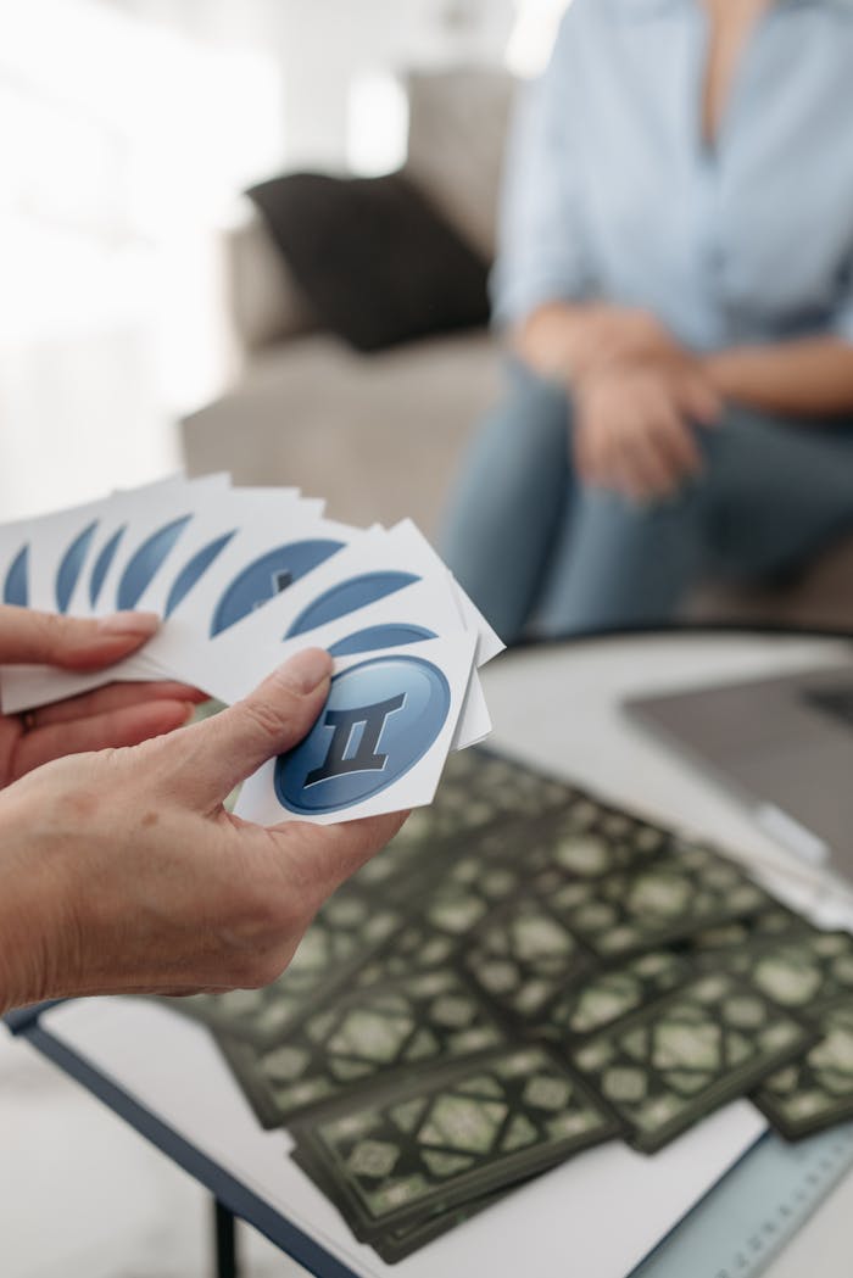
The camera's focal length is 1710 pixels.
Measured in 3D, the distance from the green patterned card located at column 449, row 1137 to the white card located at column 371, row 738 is 14.2 centimetres.
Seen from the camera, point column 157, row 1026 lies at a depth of 64.7 centimetres.
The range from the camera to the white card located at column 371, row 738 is 58.0 centimetres.
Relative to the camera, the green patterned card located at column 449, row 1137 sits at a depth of 59.4 centimetres.
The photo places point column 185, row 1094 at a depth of 61.9 centimetres.
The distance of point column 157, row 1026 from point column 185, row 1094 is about 3.6 centimetres.
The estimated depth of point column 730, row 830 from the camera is 77.1 centimetres.
